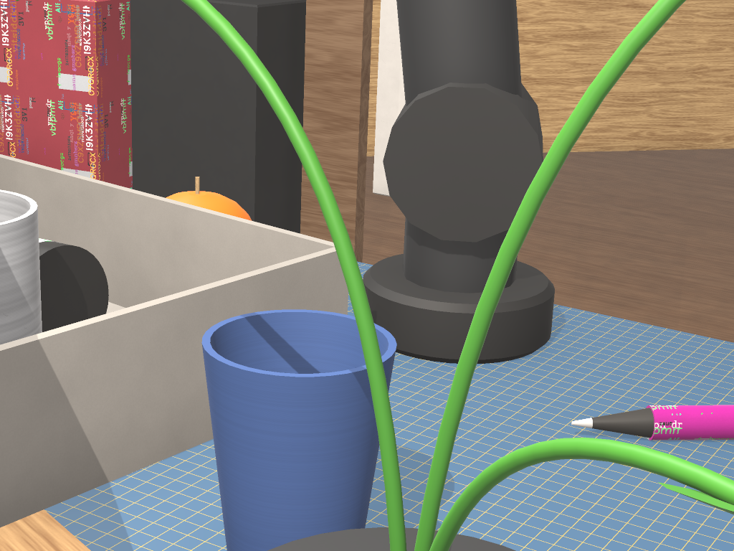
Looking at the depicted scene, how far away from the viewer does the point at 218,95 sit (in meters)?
2.574

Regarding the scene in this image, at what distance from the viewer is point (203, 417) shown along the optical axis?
2.012ft

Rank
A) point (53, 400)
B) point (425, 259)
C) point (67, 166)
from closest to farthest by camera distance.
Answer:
point (53, 400) → point (425, 259) → point (67, 166)

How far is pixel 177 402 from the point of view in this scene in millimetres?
597

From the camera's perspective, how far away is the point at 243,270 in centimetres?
71.7

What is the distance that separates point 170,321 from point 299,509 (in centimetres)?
14.1

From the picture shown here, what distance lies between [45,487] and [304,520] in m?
0.131

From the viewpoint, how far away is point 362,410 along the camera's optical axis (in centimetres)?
46.8

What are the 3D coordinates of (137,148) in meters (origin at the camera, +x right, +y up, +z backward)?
(-0.473, 0.262, -2.717)

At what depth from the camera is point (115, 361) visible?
56.2cm

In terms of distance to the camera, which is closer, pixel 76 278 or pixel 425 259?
pixel 76 278

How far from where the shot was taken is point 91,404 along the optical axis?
55.6 cm

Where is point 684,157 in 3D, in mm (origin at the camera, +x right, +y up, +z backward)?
(1079, 401, -4488)

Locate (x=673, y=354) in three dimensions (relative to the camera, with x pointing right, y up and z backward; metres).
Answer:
(0.176, -0.045, -0.758)

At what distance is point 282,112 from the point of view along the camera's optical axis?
305mm

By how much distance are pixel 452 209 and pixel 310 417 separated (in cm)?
27.4

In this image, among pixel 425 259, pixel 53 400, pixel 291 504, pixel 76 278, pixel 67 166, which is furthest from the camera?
pixel 67 166

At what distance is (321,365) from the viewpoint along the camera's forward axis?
52.0cm

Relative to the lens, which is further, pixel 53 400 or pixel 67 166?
pixel 67 166

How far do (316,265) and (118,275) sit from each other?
0.180m

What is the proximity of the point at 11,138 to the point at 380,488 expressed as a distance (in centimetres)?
39.5

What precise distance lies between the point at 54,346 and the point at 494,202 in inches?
10.62
